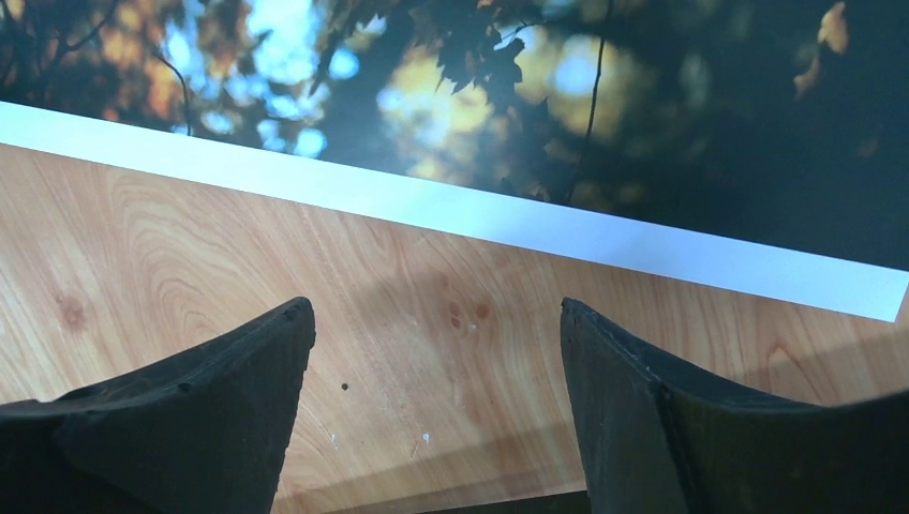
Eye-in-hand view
jaw tip to the white strip seen at column 816, row 281 distance	125 mm
